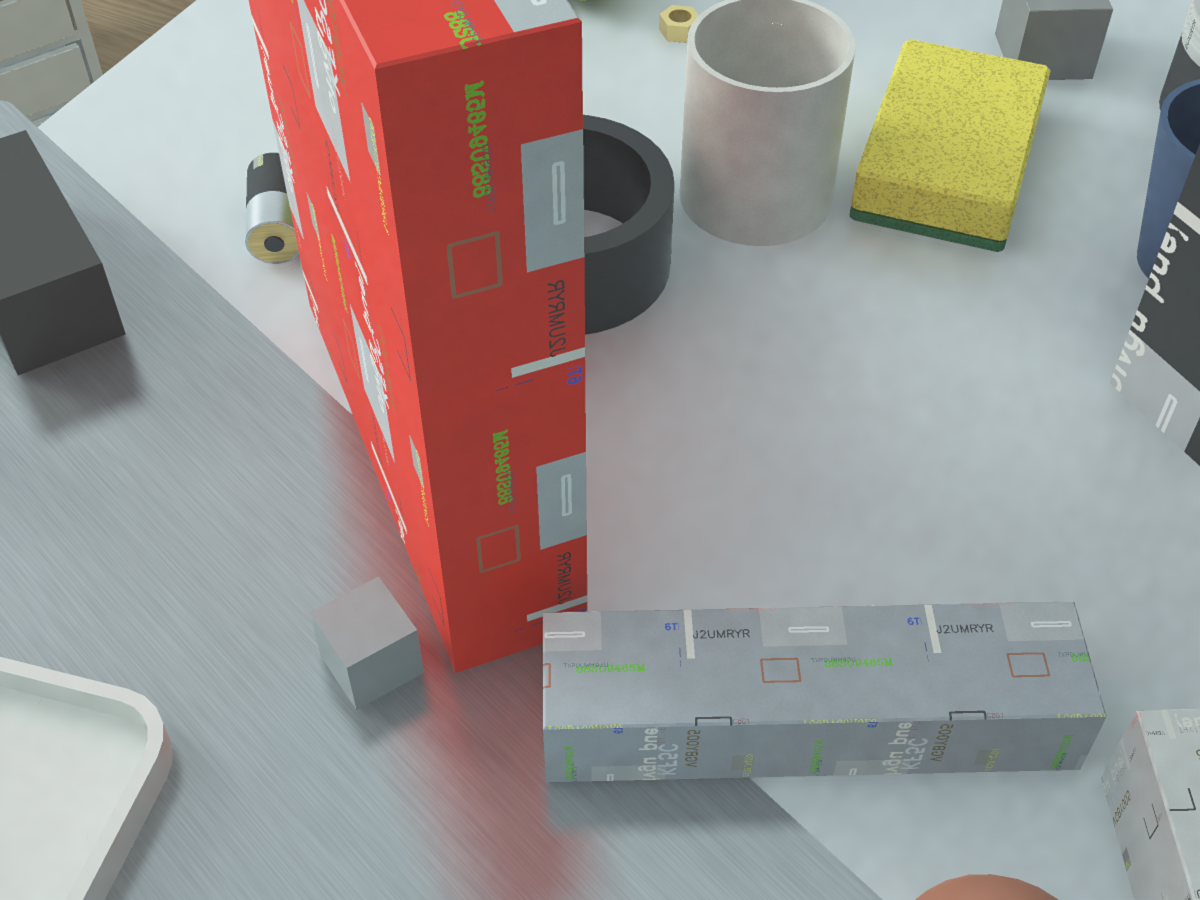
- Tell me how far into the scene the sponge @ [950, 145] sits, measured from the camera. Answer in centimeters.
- 71.1 centimeters
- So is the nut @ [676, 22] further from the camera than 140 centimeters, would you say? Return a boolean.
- false
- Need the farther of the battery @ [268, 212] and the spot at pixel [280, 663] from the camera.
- the battery @ [268, 212]
